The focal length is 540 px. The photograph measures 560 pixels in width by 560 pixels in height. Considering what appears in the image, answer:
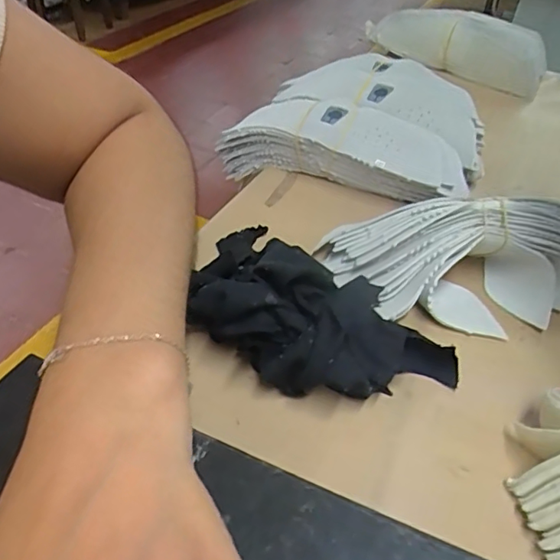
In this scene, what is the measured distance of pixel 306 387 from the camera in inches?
10.69

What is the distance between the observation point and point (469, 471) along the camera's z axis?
0.842ft

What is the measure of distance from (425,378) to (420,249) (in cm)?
8.1

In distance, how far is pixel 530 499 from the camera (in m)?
0.235

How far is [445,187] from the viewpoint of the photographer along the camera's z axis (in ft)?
1.307

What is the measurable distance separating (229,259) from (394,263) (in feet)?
0.340

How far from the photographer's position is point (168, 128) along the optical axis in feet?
1.017

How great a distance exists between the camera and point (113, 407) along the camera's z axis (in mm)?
174

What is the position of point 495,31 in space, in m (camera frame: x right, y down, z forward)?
(0.237, -0.273, 0.591)

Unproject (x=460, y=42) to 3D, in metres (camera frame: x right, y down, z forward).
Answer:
(0.208, -0.273, 0.617)

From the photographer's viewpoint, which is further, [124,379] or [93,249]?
[93,249]

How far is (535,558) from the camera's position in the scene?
227mm

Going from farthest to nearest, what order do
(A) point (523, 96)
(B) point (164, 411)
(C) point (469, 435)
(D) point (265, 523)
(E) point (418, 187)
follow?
1. (A) point (523, 96)
2. (E) point (418, 187)
3. (C) point (469, 435)
4. (D) point (265, 523)
5. (B) point (164, 411)

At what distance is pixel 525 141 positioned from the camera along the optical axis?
22.07 inches

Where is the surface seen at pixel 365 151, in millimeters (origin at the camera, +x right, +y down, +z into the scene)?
(64, -96, 401)

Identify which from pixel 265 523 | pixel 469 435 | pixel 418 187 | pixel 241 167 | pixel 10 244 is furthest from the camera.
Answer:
pixel 10 244

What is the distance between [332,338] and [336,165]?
0.199 meters

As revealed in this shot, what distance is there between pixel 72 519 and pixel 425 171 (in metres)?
0.331

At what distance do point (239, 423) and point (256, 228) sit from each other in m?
0.155

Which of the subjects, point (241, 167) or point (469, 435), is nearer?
point (469, 435)

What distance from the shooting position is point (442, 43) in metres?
0.630

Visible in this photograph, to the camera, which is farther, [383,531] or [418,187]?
[418,187]

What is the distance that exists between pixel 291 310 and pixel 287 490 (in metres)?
0.089
